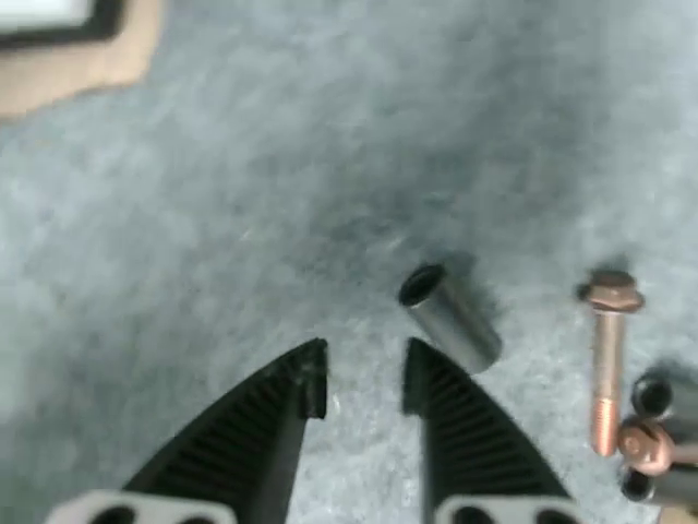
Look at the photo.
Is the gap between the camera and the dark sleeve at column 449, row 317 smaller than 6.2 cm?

no

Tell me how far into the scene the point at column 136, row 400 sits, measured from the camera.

That's 14.4 cm.

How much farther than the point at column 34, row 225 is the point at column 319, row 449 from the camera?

3.5 cm, approximately.

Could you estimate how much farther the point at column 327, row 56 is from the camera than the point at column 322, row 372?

2.1 cm behind.

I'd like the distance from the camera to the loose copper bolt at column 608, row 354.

Approximately 17.7 cm.

